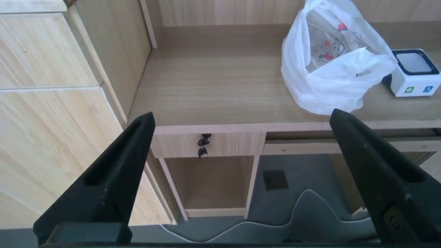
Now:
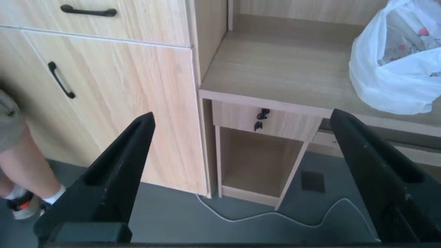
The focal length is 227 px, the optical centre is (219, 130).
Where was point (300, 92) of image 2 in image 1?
[238, 109]
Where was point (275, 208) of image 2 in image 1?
[245, 217]
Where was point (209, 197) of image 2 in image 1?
[175, 223]
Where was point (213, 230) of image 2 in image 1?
out of view
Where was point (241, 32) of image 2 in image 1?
[167, 49]
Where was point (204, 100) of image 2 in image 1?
hidden
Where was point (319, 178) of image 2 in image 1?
[280, 175]
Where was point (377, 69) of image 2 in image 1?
[307, 76]
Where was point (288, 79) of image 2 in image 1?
[224, 96]
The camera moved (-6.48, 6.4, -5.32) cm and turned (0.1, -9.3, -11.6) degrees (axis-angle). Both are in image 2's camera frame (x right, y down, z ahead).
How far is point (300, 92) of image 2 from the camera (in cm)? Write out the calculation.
Same point in image 1: (238, 109)
Lens distortion: small
Corrected for the turn = (238, 109) rotated by (-0.1, 9.3, 11.6) degrees = (280, 117)
Disparity in y = 117 - 92 = 25 px
Pixels from centre = 117 - 130 = -13 px
Depth = (focal length * move down - pixels from centre * move ahead) / disparity = (227 * 6.4 - (-13) * (-5.32)) / 25 = (1452.8 - 69.16) / 25 = 1383.64 / 25 = 55.3 cm
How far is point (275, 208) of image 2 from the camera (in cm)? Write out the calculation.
Same point in image 1: (245, 217)
Lens distortion: small
Corrected for the turn = (245, 217) rotated by (-0.1, 9.3, 11.6) degrees = (264, 227)
Disparity in y = 227 - 208 = 19 px
Pixels from centre = 227 - 130 = 97 px
Depth = (focal length * move down - pixels from centre * move ahead) / disparity = (227 * 6.4 - 97 * (-5.32)) / 19 = (1452.8 - (-516.04)) / 19 = 1968.84 / 19 = 103.6 cm
